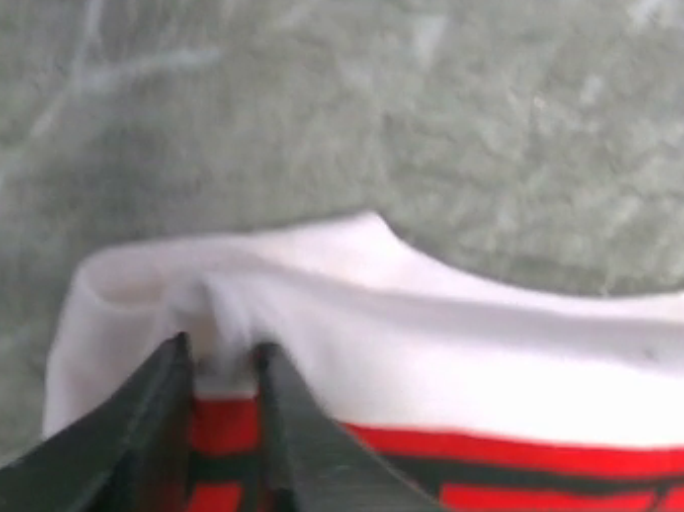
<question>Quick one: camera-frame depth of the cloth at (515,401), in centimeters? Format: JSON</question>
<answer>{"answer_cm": 21.3}</answer>
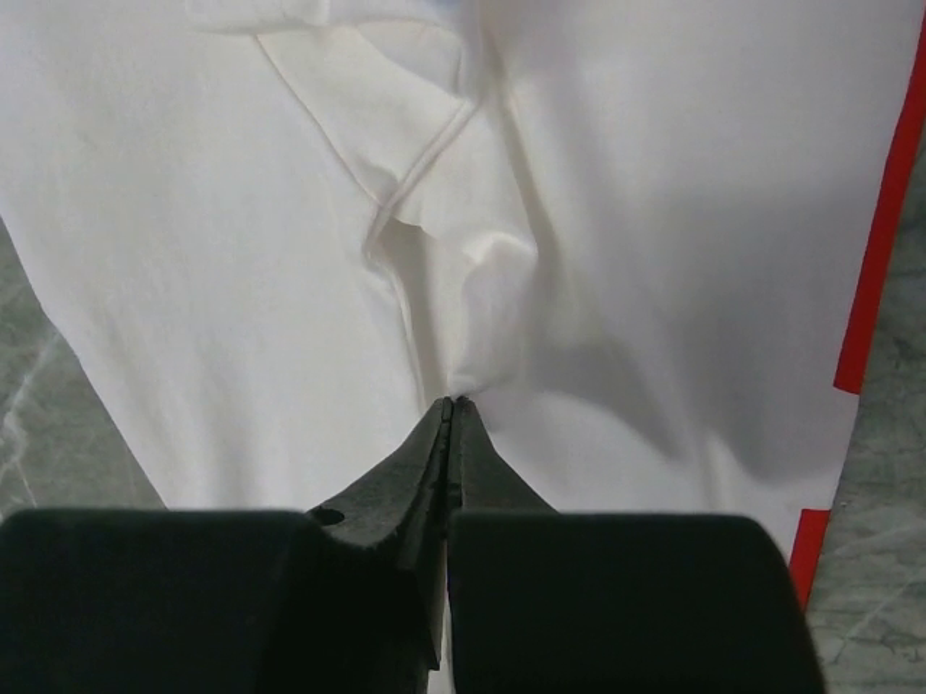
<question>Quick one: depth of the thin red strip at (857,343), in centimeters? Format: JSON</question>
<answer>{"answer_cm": 13.0}</answer>
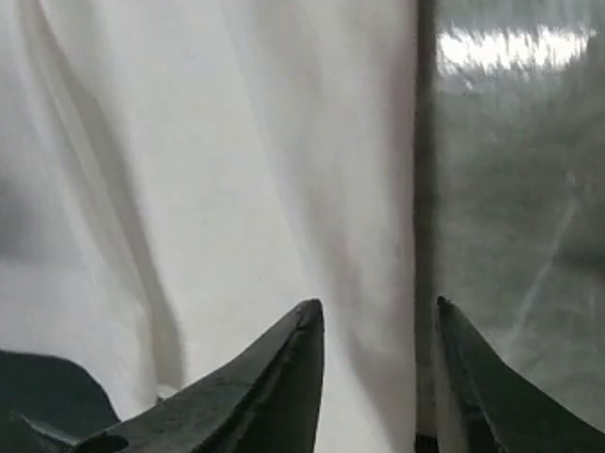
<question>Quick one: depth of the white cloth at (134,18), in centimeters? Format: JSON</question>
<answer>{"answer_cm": 19.8}</answer>
